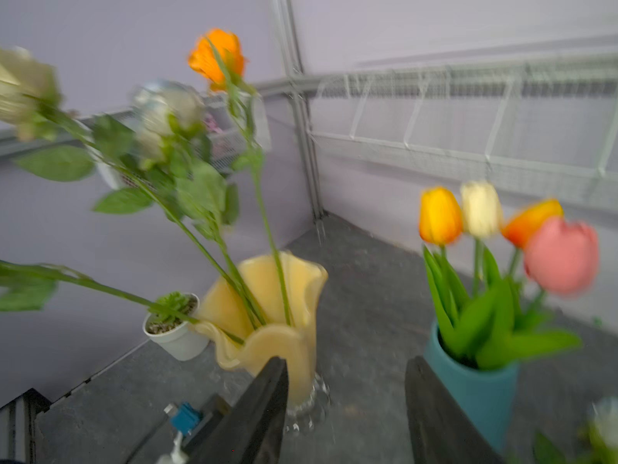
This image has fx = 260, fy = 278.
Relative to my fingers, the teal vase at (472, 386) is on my right.
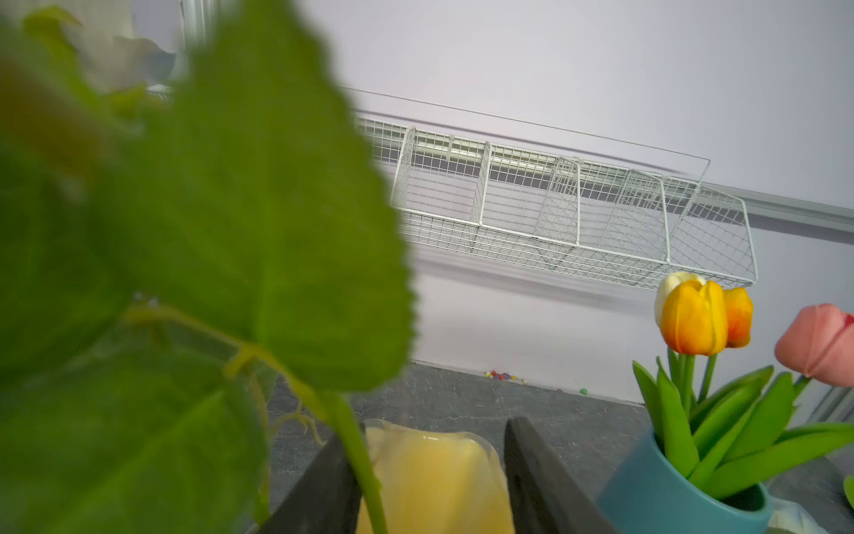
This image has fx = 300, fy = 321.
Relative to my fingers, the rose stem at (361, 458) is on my left.
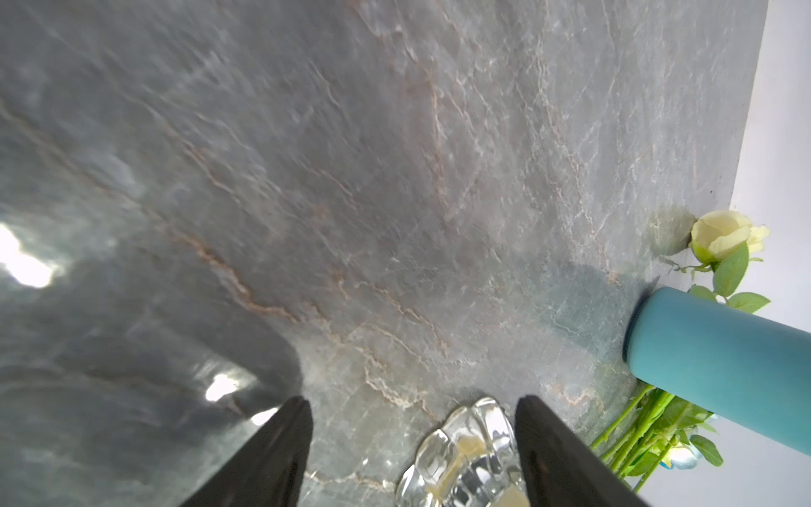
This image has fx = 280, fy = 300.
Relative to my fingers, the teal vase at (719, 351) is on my right.
